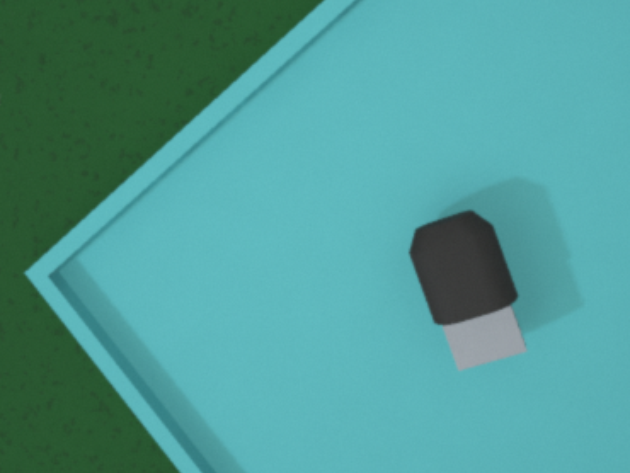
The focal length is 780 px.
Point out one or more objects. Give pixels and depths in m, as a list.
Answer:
- tray [612,176]: 0.230 m
- plug [469,288]: 0.226 m

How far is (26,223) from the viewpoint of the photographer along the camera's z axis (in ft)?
0.908

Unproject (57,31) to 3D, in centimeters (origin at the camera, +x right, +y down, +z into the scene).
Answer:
(-8.9, -7.0, 26.3)

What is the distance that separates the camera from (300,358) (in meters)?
0.260

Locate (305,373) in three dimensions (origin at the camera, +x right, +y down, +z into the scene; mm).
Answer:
(-3, 45, 260)

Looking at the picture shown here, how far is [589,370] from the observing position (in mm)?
241

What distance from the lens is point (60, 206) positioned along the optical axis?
0.273 m

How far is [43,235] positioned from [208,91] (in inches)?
3.17

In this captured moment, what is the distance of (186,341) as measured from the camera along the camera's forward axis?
0.268 meters

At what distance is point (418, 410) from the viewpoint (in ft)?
0.834

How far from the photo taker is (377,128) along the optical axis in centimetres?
24.2

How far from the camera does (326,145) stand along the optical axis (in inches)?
9.70
